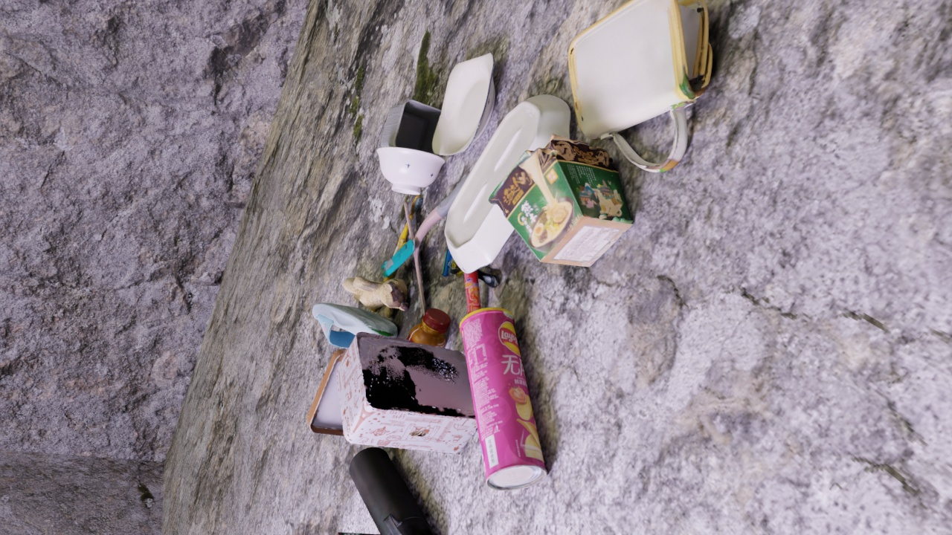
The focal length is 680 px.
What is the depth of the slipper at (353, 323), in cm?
126.0
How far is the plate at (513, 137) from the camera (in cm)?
92.1
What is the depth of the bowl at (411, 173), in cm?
116.9
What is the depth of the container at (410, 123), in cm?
123.7
